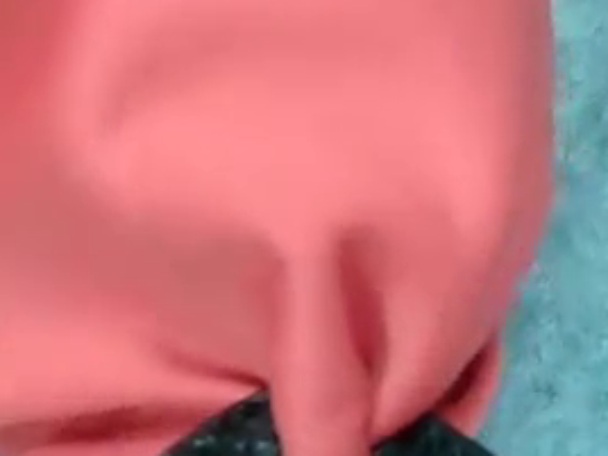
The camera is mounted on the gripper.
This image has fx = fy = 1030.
[INFO] the surface at [518, 438] rearward offset from the surface at [420, 352] (cm): 7
[INFO] sensor-to-surface at [509, 384] distance (cm): 20
[INFO] the surface at [393, 420] distance from viewpoint (cm): 13
[INFO] estimated depth of the surface at [602, 323] (cm): 20
[INFO] distance to the surface at [513, 350] minus distance to the surface at [366, 368] (cm): 7
[INFO] line length the surface at [513, 350] to the surface at [393, 420] (cm): 7
